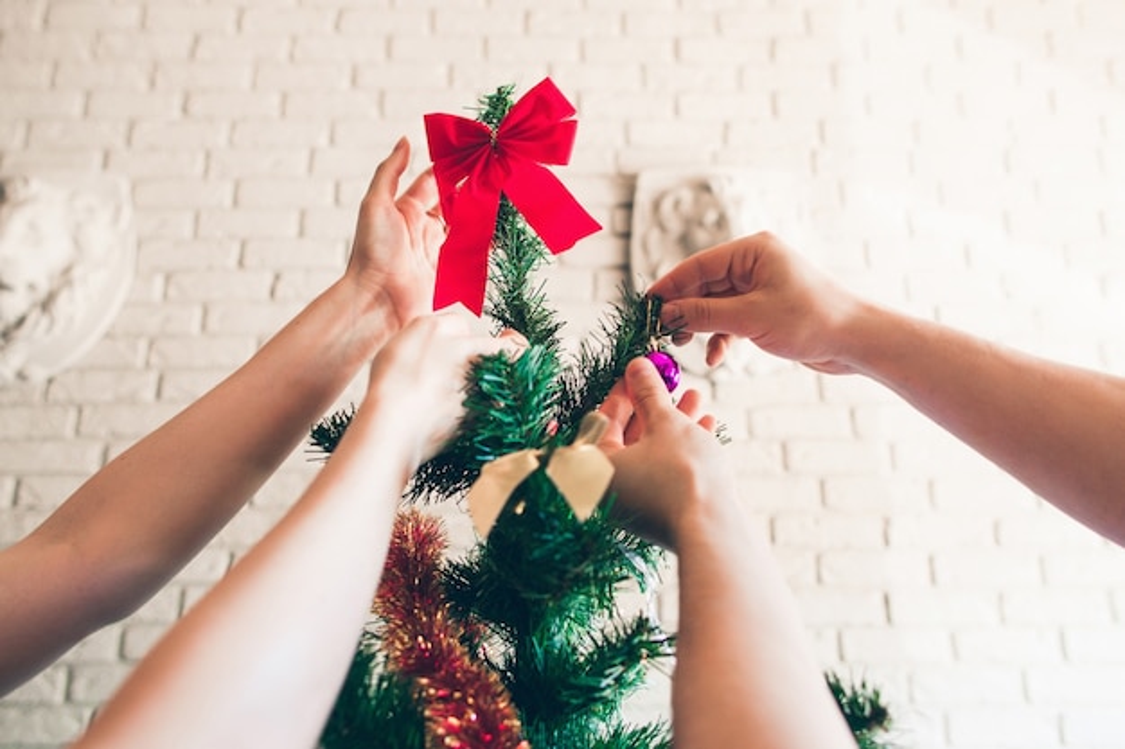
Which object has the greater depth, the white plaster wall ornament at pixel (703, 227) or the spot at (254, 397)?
white plaster wall ornament at pixel (703, 227)

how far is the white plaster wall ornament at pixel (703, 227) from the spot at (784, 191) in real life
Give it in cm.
21

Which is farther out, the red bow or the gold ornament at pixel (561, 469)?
red bow

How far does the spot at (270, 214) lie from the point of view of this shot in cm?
197

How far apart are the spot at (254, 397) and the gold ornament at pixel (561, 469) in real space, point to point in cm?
36

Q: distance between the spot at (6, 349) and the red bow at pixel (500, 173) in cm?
140

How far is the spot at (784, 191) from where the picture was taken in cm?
198

